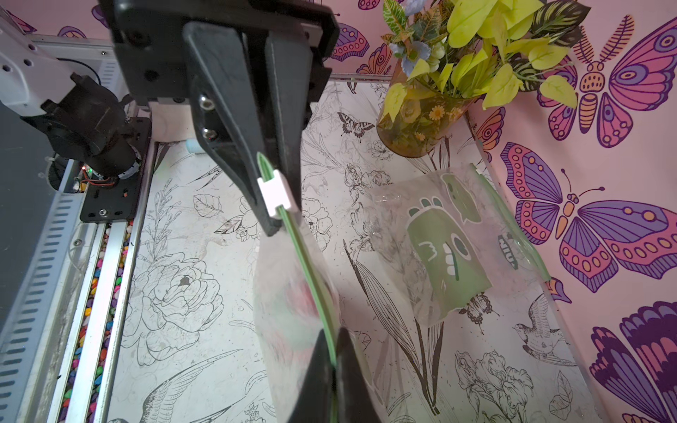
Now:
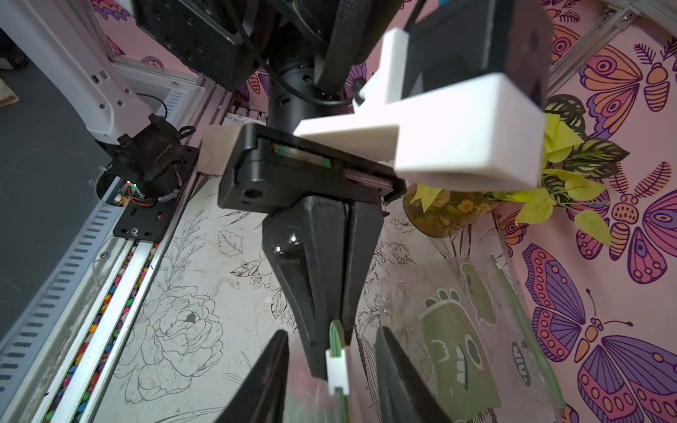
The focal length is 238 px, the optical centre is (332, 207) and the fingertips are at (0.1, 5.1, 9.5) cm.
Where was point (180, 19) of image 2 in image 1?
out of view
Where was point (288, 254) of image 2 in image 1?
[221, 136]
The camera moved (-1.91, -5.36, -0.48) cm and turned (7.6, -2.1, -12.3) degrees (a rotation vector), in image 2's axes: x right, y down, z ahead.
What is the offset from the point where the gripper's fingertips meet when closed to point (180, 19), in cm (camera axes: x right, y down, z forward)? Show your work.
Same point in image 1: out of view, so can't triangulate
Estimated depth ≈ 13.5 cm
Right of the camera ≈ -8.7 cm
Down from the camera ≈ -10.0 cm
Offset = (right, down, depth) − fingertips = (-8.7, -10.0, 13.5) − (0.1, 5.1, 9.5) = (-8.8, -15.1, 4.0) cm
Is that point where the fingertips would close? no
